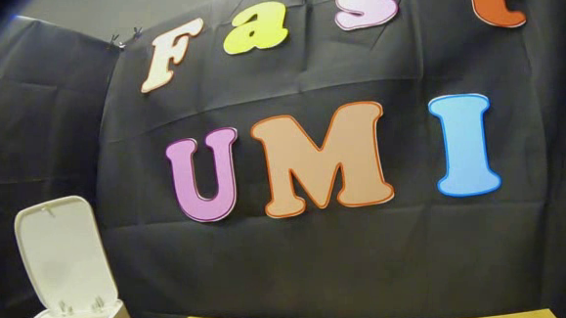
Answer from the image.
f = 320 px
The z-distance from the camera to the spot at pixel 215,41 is 112.8 centimeters.
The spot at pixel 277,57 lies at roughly 98.3 centimeters from the camera.
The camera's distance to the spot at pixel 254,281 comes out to 86.4 centimeters.
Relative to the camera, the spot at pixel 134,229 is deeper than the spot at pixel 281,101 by 17.8 centimeters.
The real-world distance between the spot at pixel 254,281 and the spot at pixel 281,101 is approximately 58.1 centimeters.
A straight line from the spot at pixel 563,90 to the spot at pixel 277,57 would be 82.7 centimeters long.
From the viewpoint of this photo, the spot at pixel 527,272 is 56.8 centimeters away.
